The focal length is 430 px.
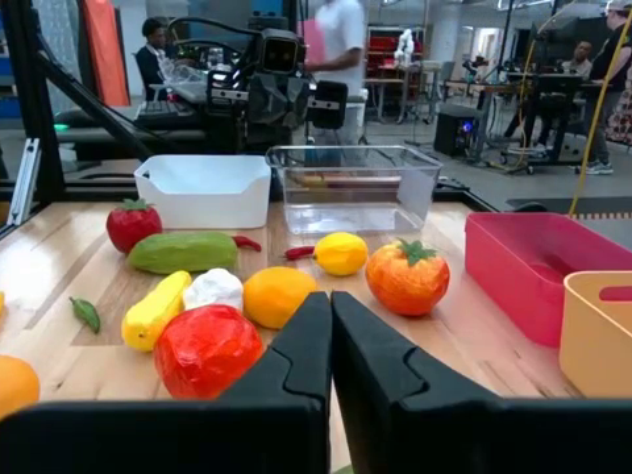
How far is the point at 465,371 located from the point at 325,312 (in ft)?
1.015

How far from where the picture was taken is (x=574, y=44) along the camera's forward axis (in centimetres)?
401.1

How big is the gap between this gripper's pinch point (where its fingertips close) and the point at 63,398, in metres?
0.289

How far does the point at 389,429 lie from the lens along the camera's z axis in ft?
0.199

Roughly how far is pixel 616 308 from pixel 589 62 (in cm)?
451.4

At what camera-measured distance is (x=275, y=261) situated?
0.533 meters

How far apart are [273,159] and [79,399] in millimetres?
439

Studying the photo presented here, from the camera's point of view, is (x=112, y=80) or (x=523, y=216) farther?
(x=112, y=80)

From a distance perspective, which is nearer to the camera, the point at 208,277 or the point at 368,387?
the point at 368,387

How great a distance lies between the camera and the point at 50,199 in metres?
0.694

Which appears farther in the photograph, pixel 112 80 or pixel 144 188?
pixel 112 80

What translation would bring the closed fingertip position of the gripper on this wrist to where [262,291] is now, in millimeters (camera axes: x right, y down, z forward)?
(-52, 30, 273)

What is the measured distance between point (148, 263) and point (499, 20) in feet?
16.496

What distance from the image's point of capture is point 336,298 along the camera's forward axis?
0.102 meters

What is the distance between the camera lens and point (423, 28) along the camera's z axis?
4559 mm

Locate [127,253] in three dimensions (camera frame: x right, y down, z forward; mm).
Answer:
(-234, 20, 511)

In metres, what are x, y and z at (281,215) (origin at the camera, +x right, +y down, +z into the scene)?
(-0.058, -0.035, 0.689)

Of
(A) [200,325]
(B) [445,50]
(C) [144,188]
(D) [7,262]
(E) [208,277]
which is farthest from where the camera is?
(B) [445,50]

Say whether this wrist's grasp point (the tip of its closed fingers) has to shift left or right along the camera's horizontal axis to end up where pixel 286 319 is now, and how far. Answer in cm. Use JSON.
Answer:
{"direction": "left", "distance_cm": 3.1}

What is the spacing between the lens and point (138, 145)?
26.66 inches

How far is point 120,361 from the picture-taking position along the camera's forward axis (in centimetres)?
34.2

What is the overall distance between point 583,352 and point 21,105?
787mm

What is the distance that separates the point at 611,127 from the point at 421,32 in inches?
92.75

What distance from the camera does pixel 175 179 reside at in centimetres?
70.0

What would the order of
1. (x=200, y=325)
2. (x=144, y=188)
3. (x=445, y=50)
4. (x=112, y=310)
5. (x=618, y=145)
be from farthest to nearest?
(x=618, y=145), (x=445, y=50), (x=144, y=188), (x=112, y=310), (x=200, y=325)

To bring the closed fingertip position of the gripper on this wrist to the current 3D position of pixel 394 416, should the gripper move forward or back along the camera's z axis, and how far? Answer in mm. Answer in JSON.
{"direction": "back", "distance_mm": 51}

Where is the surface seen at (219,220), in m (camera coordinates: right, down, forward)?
(-0.141, -0.024, 0.611)
